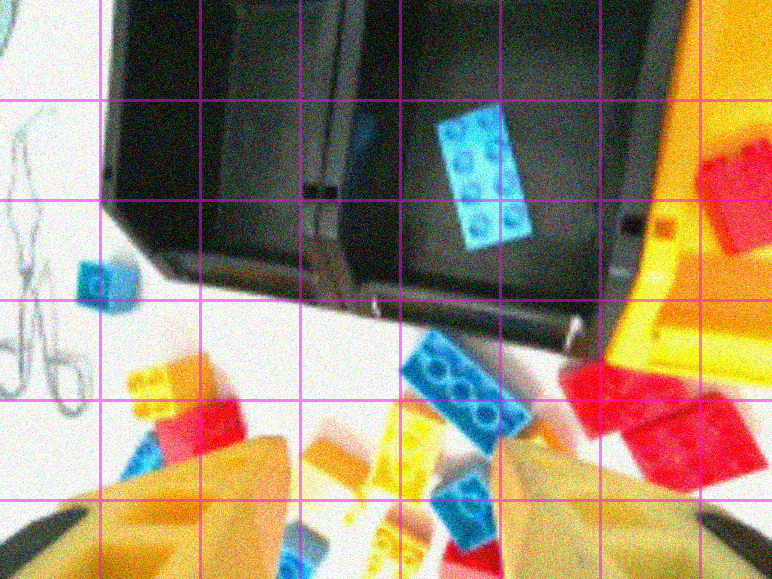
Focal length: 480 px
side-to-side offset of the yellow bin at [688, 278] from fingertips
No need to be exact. Right 14 cm.
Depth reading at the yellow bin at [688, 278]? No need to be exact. 22 cm.
